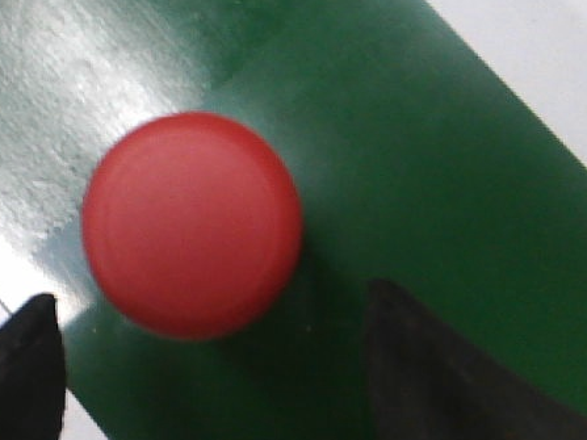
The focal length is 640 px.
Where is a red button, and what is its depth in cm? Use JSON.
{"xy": [192, 212], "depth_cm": 12.0}
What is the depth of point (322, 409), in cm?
17.7
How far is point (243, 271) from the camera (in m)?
0.119
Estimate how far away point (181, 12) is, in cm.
18.9
